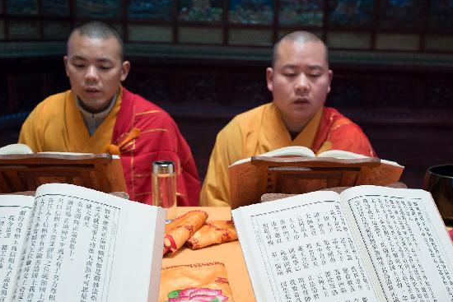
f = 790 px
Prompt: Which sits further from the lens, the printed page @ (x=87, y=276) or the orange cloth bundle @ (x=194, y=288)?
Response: The farther one is the orange cloth bundle.

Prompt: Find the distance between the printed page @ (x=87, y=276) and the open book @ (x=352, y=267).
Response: roughly 45.7cm

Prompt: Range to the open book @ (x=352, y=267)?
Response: I'd say 138.8cm.

